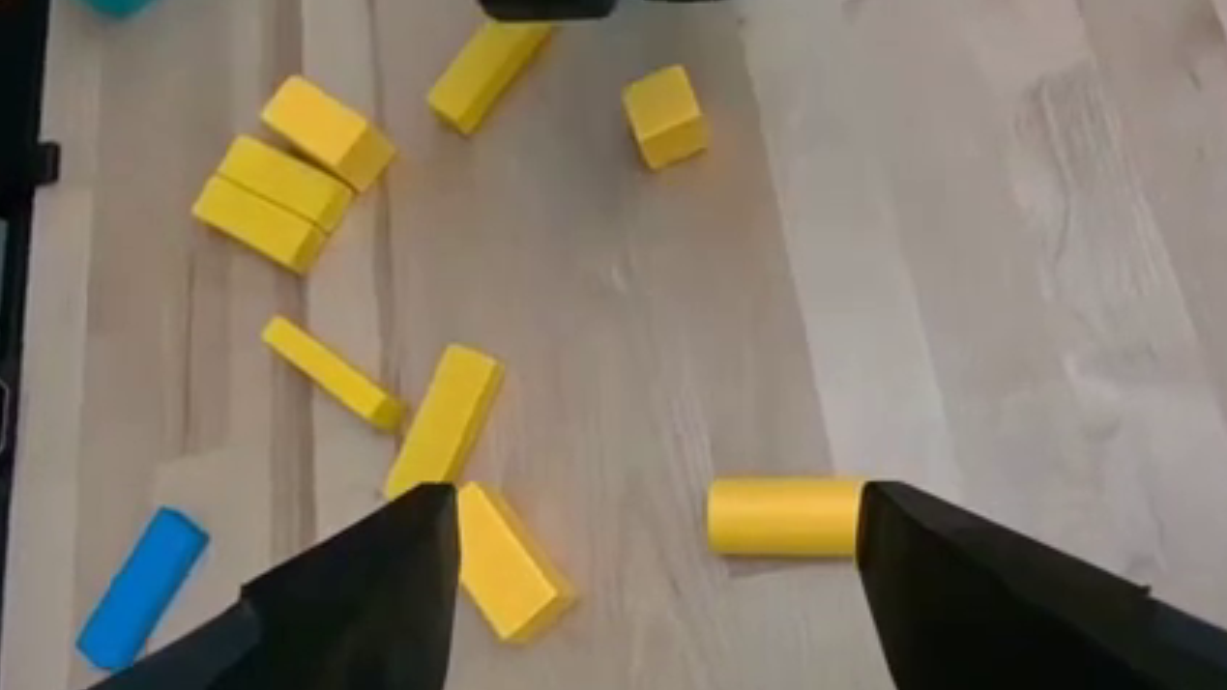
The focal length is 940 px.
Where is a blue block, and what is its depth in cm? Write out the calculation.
Position in the image: (172, 543)
Opposite edges: (96, 666), (185, 520)
Apparent size = sqrt((185 - 96)^2 + (666 - 520)^2) = 171 px
Actual size ≈ 7.7 cm
Depth = focal length * actual size / apparent size = 940 * 7.7 / 171 = 42.3 cm
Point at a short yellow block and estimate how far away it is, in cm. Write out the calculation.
Position in the image: (306, 117)
Opposite edges: (277, 94), (381, 169)
Apparent size = sqrt((381 - 277)^2 + (169 - 94)^2) = 128 px
Actual size ≈ 6.7 cm
Depth = focal length * actual size / apparent size = 940 * 6.7 / 128 = 49.2 cm
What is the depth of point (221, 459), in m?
0.459
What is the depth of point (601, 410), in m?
0.410
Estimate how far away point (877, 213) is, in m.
0.400
